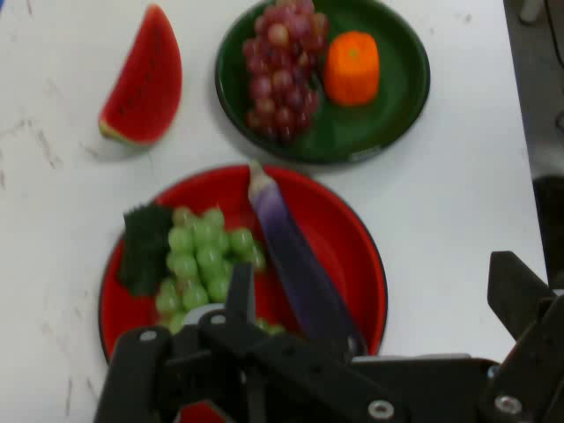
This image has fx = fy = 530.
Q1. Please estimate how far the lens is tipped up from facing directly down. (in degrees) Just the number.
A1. 24

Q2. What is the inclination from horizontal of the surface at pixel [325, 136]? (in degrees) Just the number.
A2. 0

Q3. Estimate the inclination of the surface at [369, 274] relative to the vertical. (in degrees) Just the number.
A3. 23

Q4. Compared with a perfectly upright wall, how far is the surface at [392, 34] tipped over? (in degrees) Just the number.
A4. 32

